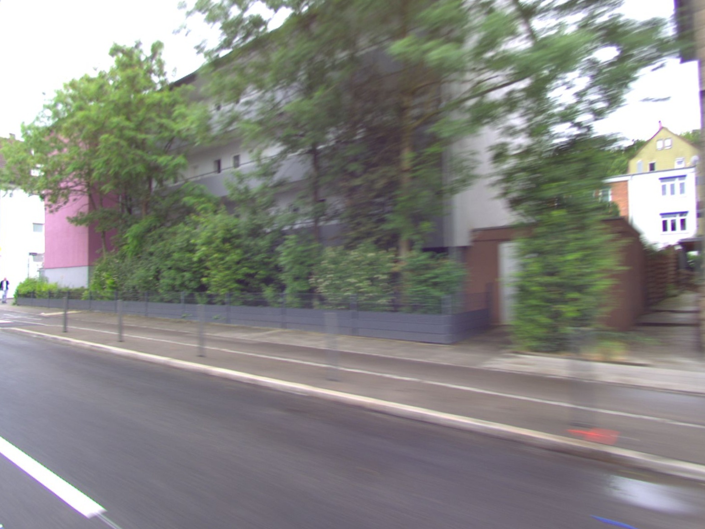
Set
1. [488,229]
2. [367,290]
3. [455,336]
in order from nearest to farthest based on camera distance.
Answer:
[455,336] → [367,290] → [488,229]

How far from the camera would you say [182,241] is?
15.8 meters

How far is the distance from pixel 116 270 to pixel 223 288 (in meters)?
7.66

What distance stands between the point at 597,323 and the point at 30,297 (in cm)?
2899

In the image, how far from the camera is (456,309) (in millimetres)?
10175

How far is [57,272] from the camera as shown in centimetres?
2480

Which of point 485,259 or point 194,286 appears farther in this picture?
point 194,286

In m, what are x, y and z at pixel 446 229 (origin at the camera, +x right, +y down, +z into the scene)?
(2.60, -0.96, 13.02)

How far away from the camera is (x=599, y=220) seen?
8328 mm

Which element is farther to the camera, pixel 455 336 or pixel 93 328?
pixel 93 328

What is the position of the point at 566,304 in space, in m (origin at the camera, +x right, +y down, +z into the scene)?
(3.88, 0.72, 8.66)

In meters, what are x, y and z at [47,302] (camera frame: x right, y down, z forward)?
(-16.40, 1.97, 23.18)

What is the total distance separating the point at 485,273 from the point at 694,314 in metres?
6.07

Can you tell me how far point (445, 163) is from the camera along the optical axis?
13139 millimetres

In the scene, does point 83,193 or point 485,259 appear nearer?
point 485,259

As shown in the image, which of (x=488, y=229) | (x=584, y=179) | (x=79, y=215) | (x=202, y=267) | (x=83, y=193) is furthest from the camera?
(x=79, y=215)

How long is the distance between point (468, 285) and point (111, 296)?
15.7 metres

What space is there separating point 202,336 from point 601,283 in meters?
9.29

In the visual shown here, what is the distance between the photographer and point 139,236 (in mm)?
18116

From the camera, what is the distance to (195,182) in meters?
20.0

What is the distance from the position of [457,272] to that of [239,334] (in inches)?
238

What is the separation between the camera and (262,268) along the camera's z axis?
47.8 ft

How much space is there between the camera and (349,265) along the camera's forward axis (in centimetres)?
1190
